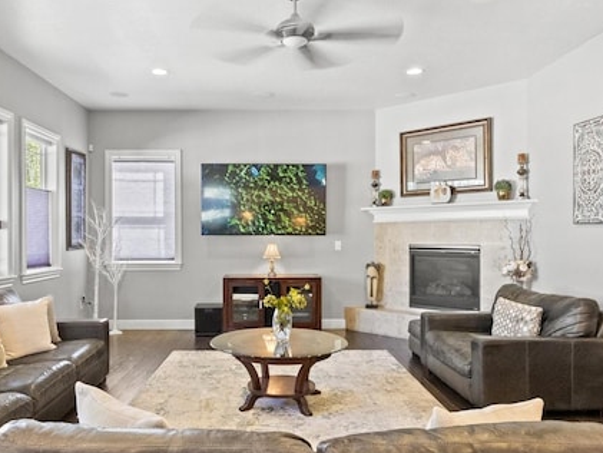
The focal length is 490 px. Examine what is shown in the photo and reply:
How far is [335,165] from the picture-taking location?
670 cm

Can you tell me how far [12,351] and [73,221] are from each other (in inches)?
112

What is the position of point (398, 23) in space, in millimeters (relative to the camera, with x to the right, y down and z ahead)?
(734, -1542, 3811)

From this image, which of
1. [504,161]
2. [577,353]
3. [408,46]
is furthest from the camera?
[504,161]

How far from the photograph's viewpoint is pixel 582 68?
4.53 metres

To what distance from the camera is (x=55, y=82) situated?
5.20 m

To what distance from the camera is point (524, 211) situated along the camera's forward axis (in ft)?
17.9

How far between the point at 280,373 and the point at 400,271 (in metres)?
2.63

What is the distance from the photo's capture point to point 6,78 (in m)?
4.34

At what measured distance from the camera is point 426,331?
4.63m

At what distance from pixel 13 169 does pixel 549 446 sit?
473 centimetres

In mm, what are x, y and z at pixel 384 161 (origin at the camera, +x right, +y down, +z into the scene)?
(1096, -867, 6633)

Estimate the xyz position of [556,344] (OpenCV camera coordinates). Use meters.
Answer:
(1.78, 0.83, 3.53)

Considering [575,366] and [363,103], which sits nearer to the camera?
[575,366]

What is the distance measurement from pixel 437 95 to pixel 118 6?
3950mm

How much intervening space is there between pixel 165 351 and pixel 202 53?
312 centimetres

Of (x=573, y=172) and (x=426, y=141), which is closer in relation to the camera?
(x=573, y=172)

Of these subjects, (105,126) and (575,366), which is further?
(105,126)

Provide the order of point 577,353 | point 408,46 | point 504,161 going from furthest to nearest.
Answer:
point 504,161 → point 408,46 → point 577,353

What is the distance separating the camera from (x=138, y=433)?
1202 mm

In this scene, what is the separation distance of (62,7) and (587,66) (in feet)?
14.2

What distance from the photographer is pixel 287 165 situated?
658cm

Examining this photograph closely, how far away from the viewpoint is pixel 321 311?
21.0 ft
